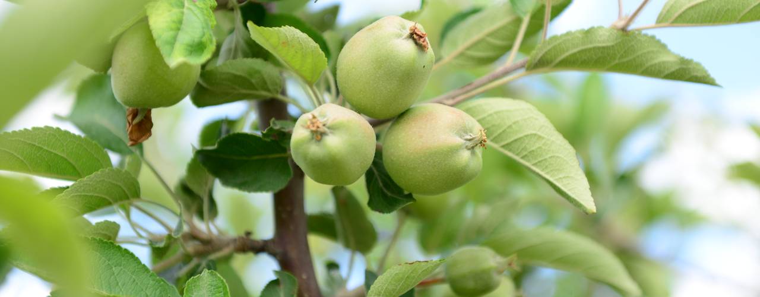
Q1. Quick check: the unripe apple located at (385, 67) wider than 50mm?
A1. No.

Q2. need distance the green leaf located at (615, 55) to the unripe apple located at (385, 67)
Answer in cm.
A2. About 10.9cm.

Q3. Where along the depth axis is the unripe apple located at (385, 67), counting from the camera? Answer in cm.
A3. Approximately 40.2cm.

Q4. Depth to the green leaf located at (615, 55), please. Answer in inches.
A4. It's about 17.9in away.

